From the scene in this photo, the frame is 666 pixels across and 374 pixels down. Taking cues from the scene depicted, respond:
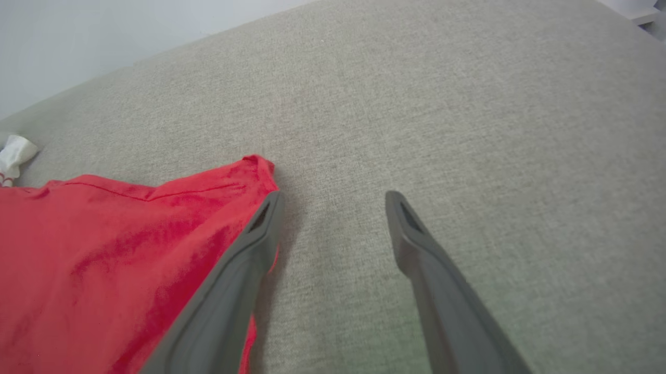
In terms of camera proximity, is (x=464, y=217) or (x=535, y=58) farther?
(x=535, y=58)

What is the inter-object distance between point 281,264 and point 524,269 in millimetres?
118

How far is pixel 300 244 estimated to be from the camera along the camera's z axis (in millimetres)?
139

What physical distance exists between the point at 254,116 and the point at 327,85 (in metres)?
0.062

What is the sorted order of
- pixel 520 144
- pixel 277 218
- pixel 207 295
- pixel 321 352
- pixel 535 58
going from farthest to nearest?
pixel 535 58 > pixel 520 144 > pixel 321 352 > pixel 277 218 > pixel 207 295

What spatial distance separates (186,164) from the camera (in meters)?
0.185

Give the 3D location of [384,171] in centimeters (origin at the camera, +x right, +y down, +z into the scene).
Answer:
(3.1, -0.7, 15.1)

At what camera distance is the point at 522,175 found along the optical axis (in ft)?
0.444

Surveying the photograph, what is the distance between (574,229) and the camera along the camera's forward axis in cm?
11.8

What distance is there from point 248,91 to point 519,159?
20.3cm

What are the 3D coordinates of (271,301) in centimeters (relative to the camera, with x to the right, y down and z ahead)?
(-3.0, 6.0, 12.8)

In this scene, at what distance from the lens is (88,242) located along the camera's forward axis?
6.01 inches

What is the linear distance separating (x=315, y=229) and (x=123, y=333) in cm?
11.3

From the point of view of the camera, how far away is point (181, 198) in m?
0.164

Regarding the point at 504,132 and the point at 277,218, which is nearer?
the point at 277,218

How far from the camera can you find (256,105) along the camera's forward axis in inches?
8.03

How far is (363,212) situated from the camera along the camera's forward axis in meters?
0.141
